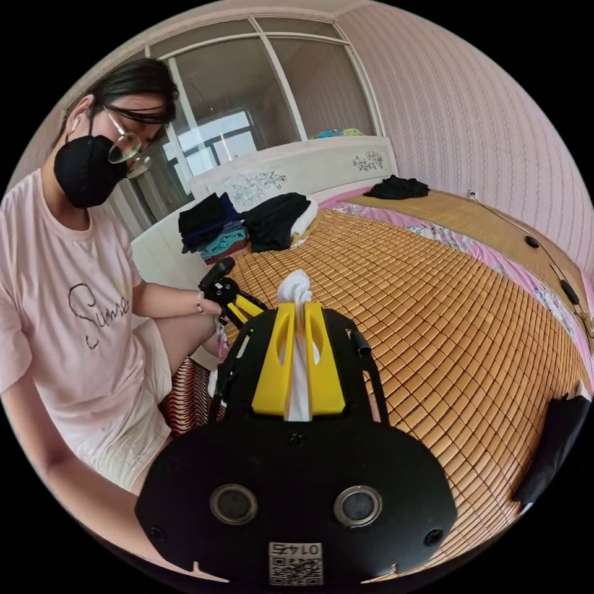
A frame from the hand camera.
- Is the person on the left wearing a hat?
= No, the person's head is bare, with dark hair showing.
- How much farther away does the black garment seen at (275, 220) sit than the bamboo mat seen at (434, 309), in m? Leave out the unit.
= 0.365
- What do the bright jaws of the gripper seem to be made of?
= They seem to be made of yellow plastic.
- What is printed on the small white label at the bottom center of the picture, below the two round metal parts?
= A QR code and some characters
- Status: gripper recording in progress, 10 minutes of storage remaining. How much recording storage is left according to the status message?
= 10 minutes
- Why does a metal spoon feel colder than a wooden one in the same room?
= Metal conducts heat away from your hand faster than wood does.
